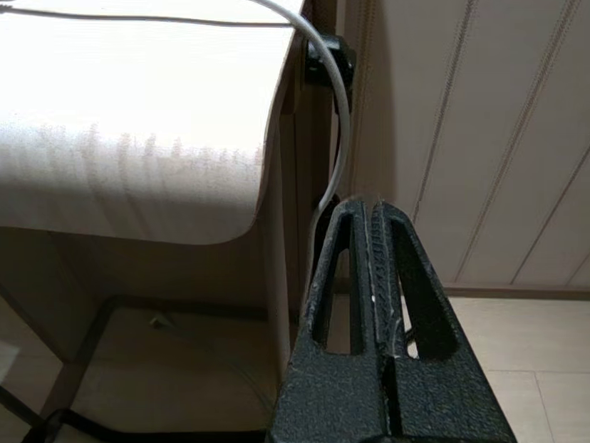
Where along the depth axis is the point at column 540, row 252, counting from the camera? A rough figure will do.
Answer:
87 cm.
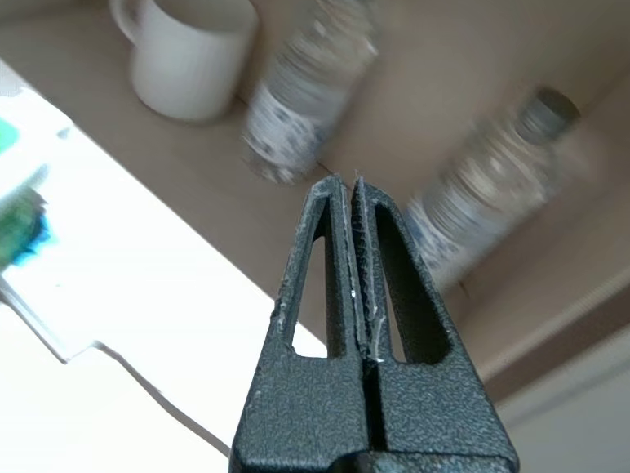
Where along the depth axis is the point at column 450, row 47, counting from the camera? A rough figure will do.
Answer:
36 cm.
